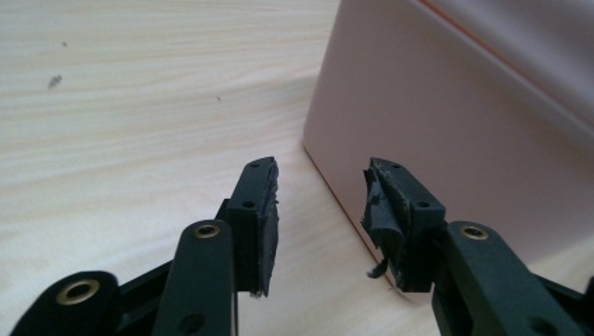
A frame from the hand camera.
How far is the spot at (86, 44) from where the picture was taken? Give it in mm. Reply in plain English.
Relative to the camera, the spot at (86, 44) sits at a depth of 256 millimeters.

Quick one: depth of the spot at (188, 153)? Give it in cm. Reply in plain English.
From where the picture was taken, the spot at (188, 153) is about 20.6 centimeters away.

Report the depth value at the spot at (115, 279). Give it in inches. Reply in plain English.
The estimated depth of the spot at (115, 279) from the camera is 2.4 inches.

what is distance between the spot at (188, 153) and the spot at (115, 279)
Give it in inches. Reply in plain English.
The 3D distance between the spot at (188, 153) and the spot at (115, 279) comes to 6.1 inches.

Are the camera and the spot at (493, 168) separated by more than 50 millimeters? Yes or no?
yes

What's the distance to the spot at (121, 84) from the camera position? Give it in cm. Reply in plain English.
The estimated depth of the spot at (121, 84) from the camera is 23.4 centimeters.

